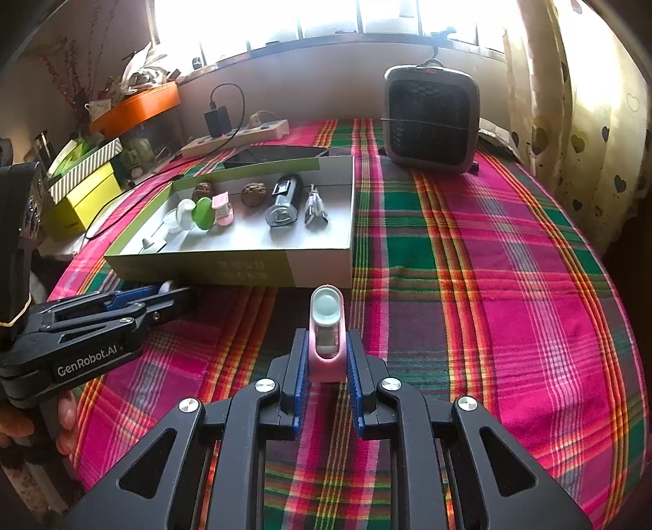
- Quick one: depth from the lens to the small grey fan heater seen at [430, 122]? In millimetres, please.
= 225
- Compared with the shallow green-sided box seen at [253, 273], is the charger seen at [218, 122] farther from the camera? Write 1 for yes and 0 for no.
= 1
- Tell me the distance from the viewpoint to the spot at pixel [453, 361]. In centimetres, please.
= 12.3
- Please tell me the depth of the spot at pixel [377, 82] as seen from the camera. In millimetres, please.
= 437
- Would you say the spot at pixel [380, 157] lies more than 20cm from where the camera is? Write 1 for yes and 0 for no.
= 1
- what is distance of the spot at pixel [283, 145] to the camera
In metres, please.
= 0.363
